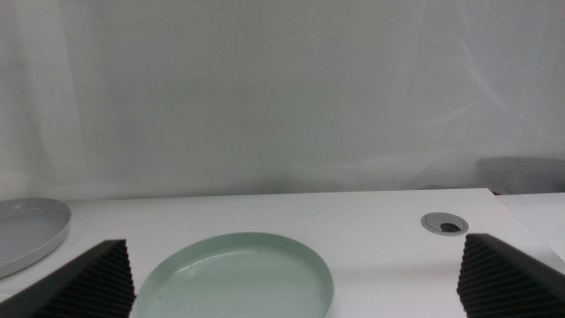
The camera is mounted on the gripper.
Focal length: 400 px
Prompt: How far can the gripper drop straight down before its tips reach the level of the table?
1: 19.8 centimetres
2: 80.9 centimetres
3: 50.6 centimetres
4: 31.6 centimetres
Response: 1: 19.8 centimetres

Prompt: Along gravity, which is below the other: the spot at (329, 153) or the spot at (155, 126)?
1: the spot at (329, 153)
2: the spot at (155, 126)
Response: 1: the spot at (329, 153)

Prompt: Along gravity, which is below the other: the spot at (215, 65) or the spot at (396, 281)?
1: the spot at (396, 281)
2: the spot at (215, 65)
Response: 1: the spot at (396, 281)

